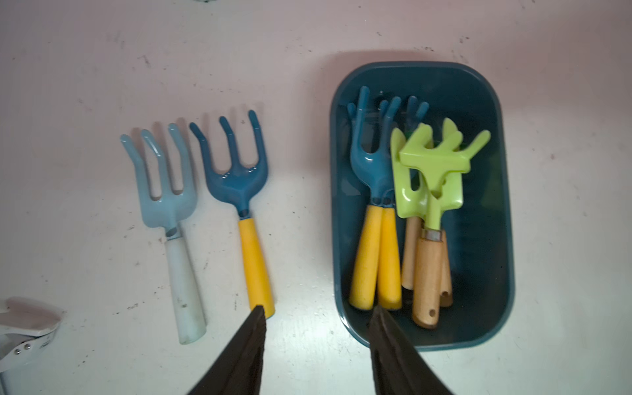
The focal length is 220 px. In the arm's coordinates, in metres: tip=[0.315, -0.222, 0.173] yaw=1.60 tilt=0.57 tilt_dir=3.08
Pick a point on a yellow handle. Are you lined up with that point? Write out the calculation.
Yellow handle: pixel (255, 263)
Going straight down, the gripper lands at: (308, 255)
Error right in the picture ≈ -0.057 m
Error up in the picture ≈ -0.004 m
Picture right, in the arm's axes = (cos(yaw), sin(yaw)) = (cos(1.60), sin(1.60)) = (-0.029, 1.000)
Picture up, in the arm's axes = (-sin(yaw), cos(yaw)) = (-1.000, -0.029)
Move = error right · picture right + error up · picture up = -0.057 · (-0.029, 1.000) + (-0.004) · (-1.000, -0.029) = (0.006, -0.057) m
Goal = tip + move = (0.315, -0.222) + (0.006, -0.057) = (0.321, -0.279) m
Distance to move = √(0.006² + (-0.057)²) = 0.057 m
Lined up (within 0.02 m)? 0.057 ≥ 0.02, so no
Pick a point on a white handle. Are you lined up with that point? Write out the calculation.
White handle: pixel (185, 290)
Going straight down, the gripper lands at: (308, 255)
Error right in the picture ≈ -0.128 m
Error up in the picture ≈ -0.028 m
Picture right, in the arm's axes = (cos(yaw), sin(yaw)) = (cos(1.60), sin(1.60)) = (-0.029, 1.000)
Picture up, in the arm's axes = (-sin(yaw), cos(yaw)) = (-1.000, -0.029)
Move = error right · picture right + error up · picture up = -0.128 · (-0.029, 1.000) + (-0.028) · (-1.000, -0.029) = (0.032, -0.127) m
Goal = tip + move = (0.315, -0.222) + (0.032, -0.127) = (0.347, -0.349) m
Distance to move = √(0.032² + (-0.127)²) = 0.131 m
Lined up (within 0.02 m)? 0.131 ≥ 0.02, so no
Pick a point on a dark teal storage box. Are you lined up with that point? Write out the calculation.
Dark teal storage box: pixel (479, 267)
Going straight down, the gripper lands at: (308, 255)
Error right in the picture ≈ 0.177 m
Error up in the picture ≈ -0.008 m
Picture right, in the arm's axes = (cos(yaw), sin(yaw)) = (cos(1.60), sin(1.60)) = (-0.029, 1.000)
Picture up, in the arm's axes = (-sin(yaw), cos(yaw)) = (-1.000, -0.029)
Move = error right · picture right + error up · picture up = 0.177 · (-0.029, 1.000) + (-0.008) · (-1.000, -0.029) = (0.003, 0.177) m
Goal = tip + move = (0.315, -0.222) + (0.003, 0.177) = (0.318, -0.045) m
Distance to move = √(0.003² + 0.177²) = 0.177 m
Lined up (within 0.02 m)? 0.177 ≥ 0.02, so no
